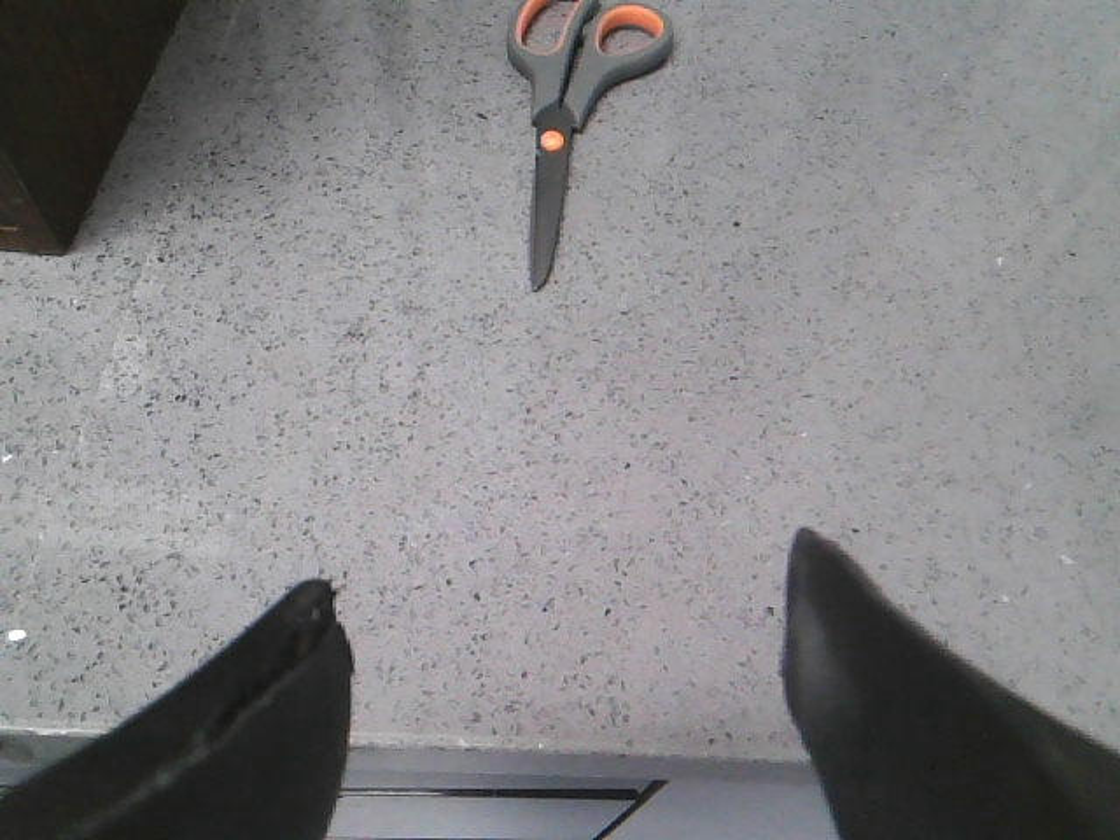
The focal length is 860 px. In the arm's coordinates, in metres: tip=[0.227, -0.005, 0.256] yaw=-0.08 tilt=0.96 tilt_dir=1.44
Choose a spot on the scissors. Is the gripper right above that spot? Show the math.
Scissors: pixel (569, 86)
Spot straight below the gripper: (541, 822)
Error right in the image ~ 0.014 m
Error up in the image ~ 0.307 m
Image right, in the arm's axes = (cos(yaw), sin(yaw)) = (cos(-0.08), sin(-0.08)) = (0.997, -0.080)
Image up, in the arm's axes = (-sin(yaw), cos(yaw)) = (0.080, 0.997)
Move = error right * image right + error up * image up = 0.014 * (0.997, -0.080) + 0.307 * (0.080, 0.997) = (0.039, 0.305) m
Goal = tip + move = (0.227, -0.005) + (0.039, 0.305) = (0.266, 0.300) m
Length of the move = sqrt(0.039**2 + 0.305**2) = 0.307 m
Lined up (within 0.02 m)? 0.307 >= 0.02, so no
